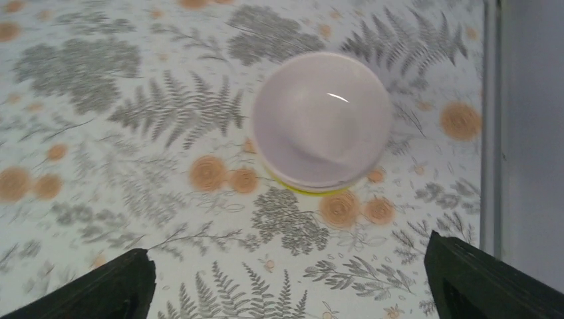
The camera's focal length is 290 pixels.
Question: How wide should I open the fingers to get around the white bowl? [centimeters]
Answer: 11.0 centimeters.

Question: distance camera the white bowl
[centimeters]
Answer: 26.4 centimeters.

